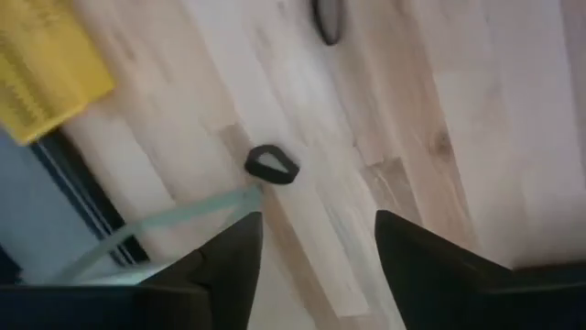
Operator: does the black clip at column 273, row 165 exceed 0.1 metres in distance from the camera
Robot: yes
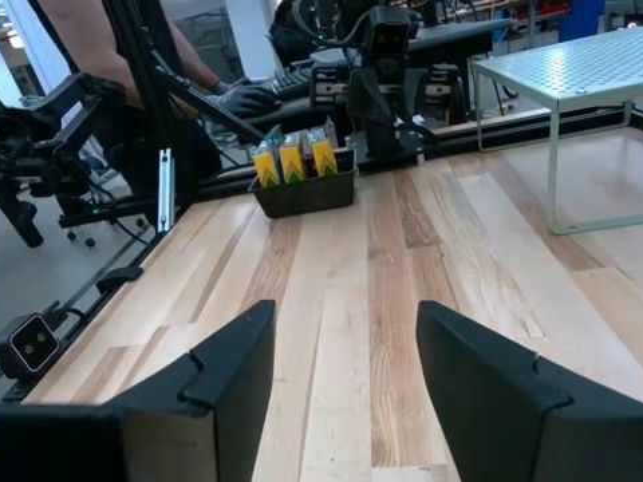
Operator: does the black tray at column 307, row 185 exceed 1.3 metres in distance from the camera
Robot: no
